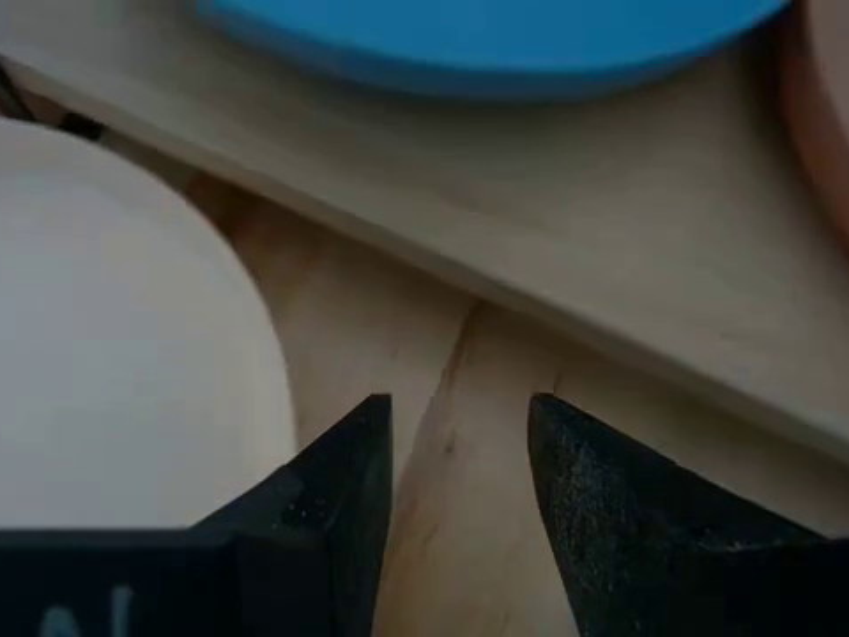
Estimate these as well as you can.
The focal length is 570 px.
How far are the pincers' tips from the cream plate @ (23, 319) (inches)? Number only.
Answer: 4.6
